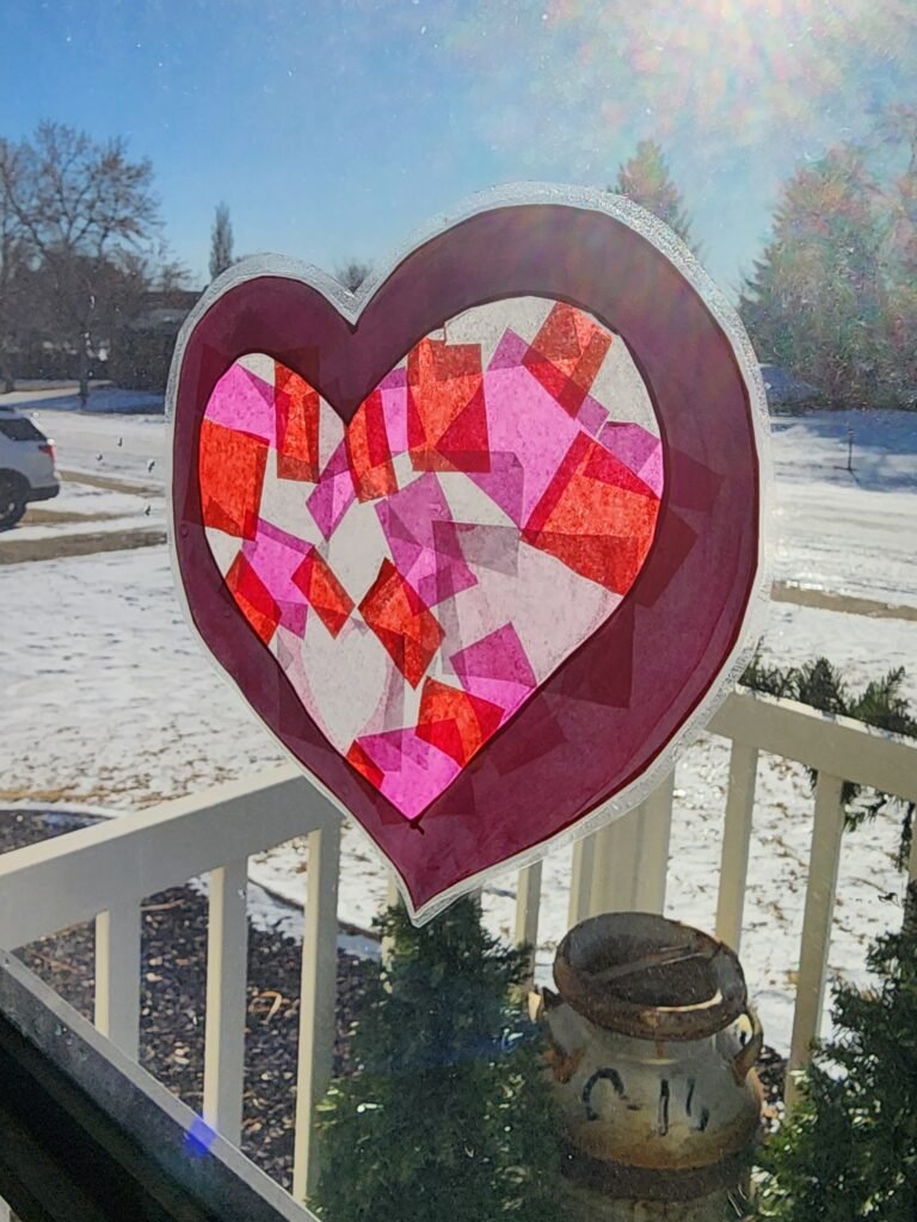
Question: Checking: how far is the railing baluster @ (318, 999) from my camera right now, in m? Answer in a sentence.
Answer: The picture puts the railing baluster @ (318, 999) at a depth of 3.00 m.

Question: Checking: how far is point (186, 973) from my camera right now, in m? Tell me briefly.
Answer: The picture puts point (186, 973) at a depth of 3.19 m.

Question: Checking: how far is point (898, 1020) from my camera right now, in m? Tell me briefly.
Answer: The picture puts point (898, 1020) at a depth of 2.21 m.

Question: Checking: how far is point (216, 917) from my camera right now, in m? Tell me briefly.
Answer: The picture puts point (216, 917) at a depth of 3.10 m.

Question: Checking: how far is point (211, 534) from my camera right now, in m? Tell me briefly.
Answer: The picture puts point (211, 534) at a depth of 2.89 m.

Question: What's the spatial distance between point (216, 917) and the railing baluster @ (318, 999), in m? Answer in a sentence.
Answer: Taking depth into account, point (216, 917) and the railing baluster @ (318, 999) are 0.24 m apart.

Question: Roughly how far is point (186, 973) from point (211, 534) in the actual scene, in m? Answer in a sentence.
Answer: A string stretched from point (186, 973) to point (211, 534) would measure 0.83 m.

